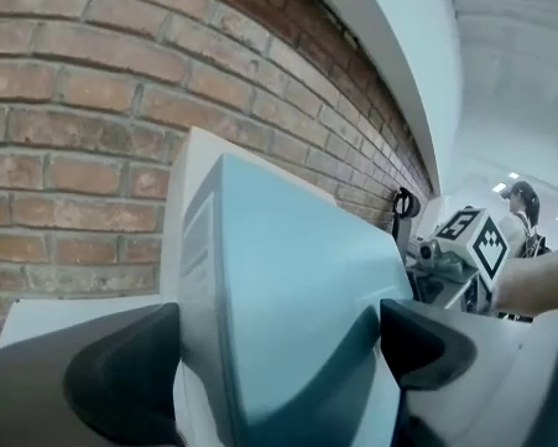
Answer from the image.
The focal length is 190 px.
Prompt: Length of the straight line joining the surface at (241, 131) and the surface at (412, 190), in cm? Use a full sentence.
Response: The segment joining the surface at (241, 131) and the surface at (412, 190) has a length of 149.1 centimetres.

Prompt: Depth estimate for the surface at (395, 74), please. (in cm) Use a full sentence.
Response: The z-distance from the camera to the surface at (395, 74) is 40.7 centimetres.

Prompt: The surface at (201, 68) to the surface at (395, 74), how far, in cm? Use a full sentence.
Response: From the surface at (201, 68) to the surface at (395, 74) it is 54.3 centimetres.

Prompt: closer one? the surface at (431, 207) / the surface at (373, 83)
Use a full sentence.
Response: In the depth comparison of the surface at (431, 207) and the surface at (373, 83), the closer one is the surface at (373, 83).

